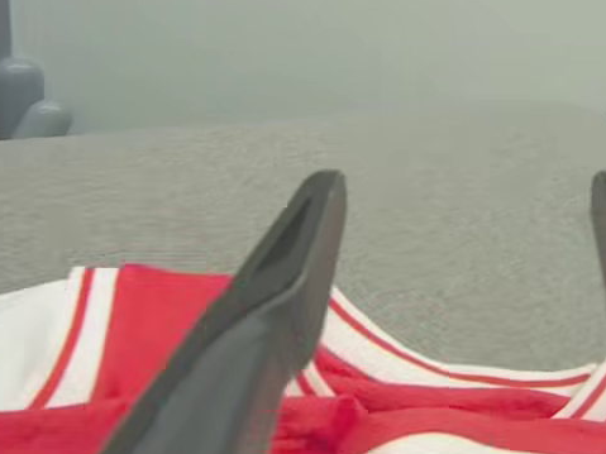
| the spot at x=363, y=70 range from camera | 73.9cm |
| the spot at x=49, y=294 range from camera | 24.6cm |
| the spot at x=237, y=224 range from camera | 30.3cm |
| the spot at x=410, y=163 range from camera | 38.0cm |
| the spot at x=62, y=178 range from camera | 29.5cm |
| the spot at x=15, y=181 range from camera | 29.1cm |
